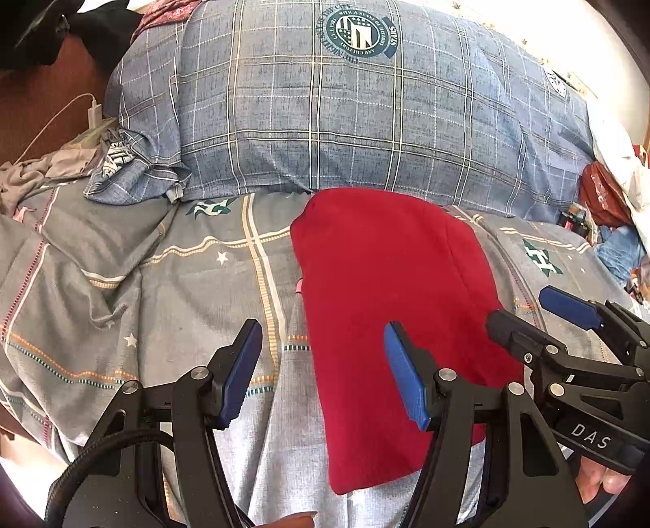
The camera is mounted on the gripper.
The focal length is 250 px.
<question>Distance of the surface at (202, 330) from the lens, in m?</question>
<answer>0.224 m.</answer>
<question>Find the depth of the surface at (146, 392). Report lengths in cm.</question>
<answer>6.2 cm.</answer>
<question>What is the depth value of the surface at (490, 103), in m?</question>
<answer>0.350 m.</answer>
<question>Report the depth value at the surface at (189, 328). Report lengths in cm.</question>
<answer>22.5 cm.</answer>
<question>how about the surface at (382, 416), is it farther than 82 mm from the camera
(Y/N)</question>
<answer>Y.</answer>
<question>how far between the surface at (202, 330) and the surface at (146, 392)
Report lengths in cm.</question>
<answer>17.4 cm.</answer>
